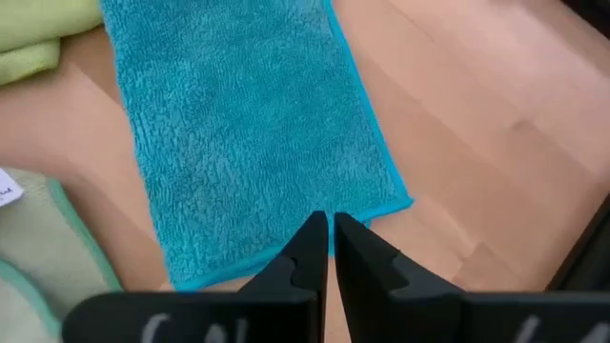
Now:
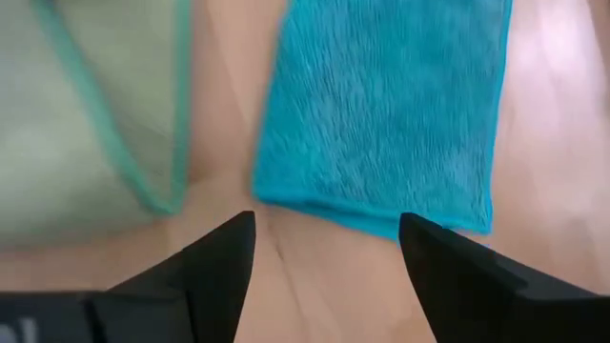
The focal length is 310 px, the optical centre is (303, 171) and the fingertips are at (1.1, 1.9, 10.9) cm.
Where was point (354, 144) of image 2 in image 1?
[240, 206]
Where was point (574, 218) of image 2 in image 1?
[515, 123]
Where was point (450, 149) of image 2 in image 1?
[331, 154]
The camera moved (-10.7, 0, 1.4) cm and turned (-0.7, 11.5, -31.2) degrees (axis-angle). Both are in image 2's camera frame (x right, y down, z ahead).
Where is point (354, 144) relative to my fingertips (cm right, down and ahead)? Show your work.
Match in image 1: (240, 206)
Lens distortion: small
Without the rotation = (240, 206) rotated by (0.7, -11.5, 31.2) degrees = (166, 147)
Shift in x = 166 - 354 = -188 px
Pixels from centre = 166 - 303 = -137 px
Depth = (focal length * move right - pixels from centre * move ahead) / shift = (310 * (-10.7) - (-137) * 1.4) / (-188) = (-3317 - (-191.8)) / (-188) = -3125.2 / (-188) = 16.6 cm
Right of the camera = (x - centre x) * depth / focal length = (354 - 303) * 16.6 / 310 = 2.7 cm
Down from the camera = (y - centre y) * depth / focal length = (144 - 171) * 16.6 / 310 = -1.4 cm
Offset = (right, down, depth) - fingertips = (2.7, -1.4, 16.6) - (1.1, 1.9, 10.9) = (1.6, -3.3, 5.7) cm
Between the fingers? no
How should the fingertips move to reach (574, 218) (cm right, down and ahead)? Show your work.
Match in image 1: (515, 123)
Lens distortion: small
Without the rotation = (515, 123) rotated by (0.7, -11.5, 31.2) degrees = (432, 214)
Shift in x = 432 - 574 = -142 px
Pixels from centre = 432 - 303 = 129 px
Depth = (focal length * move right - pixels from centre * move ahead) / shift = (310 * (-10.7) - 129 * 1.4) / (-142) = (-3317 - 180.6) / (-142) = -3497.6 / (-142) = 24.6 cm
Right of the camera: about 21.8 cm
Down from the camera: about 3.8 cm
Offset = (right, down, depth) - fingertips = (21.8, 3.8, 24.6) - (1.1, 1.9, 10.9) = (20.7, 1.9, 13.7) cm
Between the fingers? no
